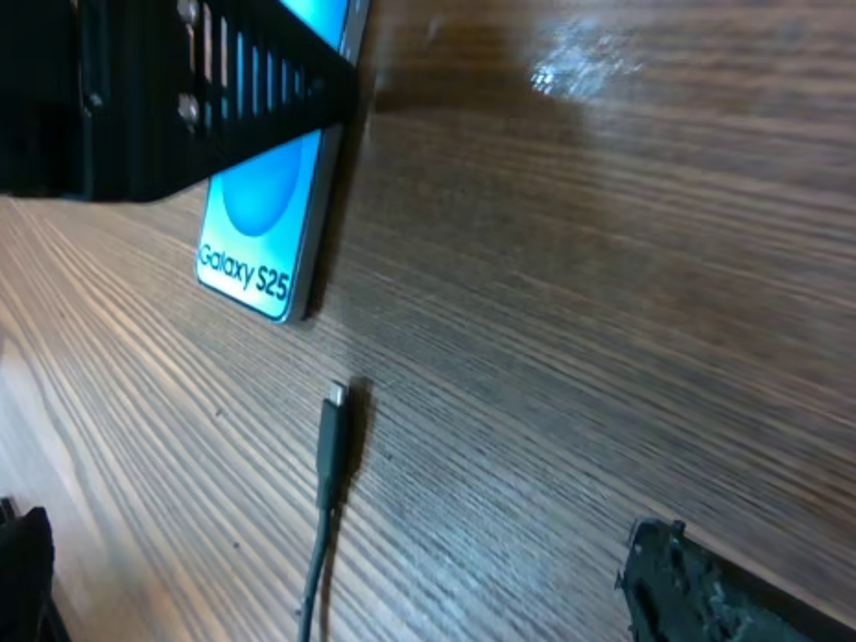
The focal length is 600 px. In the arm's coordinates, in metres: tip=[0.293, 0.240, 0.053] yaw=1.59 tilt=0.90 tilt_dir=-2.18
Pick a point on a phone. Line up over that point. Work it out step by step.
Phone: pixel (270, 192)
Going straight down, the gripper lands at: (538, 490)
Gap right in the picture ~ -0.091 m
Gap up in the picture ~ 0.087 m
Picture right, in the arm's axes = (cos(yaw), sin(yaw)) = (cos(1.59), sin(1.59)) = (-0.019, 1.000)
Picture up, in the arm's axes = (-sin(yaw), cos(yaw)) = (-1.000, -0.019)
Move = gap right * picture right + gap up * picture up = -0.091 * (-0.019, 1.000) + 0.087 * (-1.000, -0.019) = (-0.085, -0.093) m
Target = tip + move = (0.293, 0.240) + (-0.085, -0.093) = (0.208, 0.147) m
Distance to move = sqrt((-0.085)**2 + (-0.093)**2) = 0.126 m
Lined up before the move (within 0.02 m)? 0.126 >= 0.02, so no
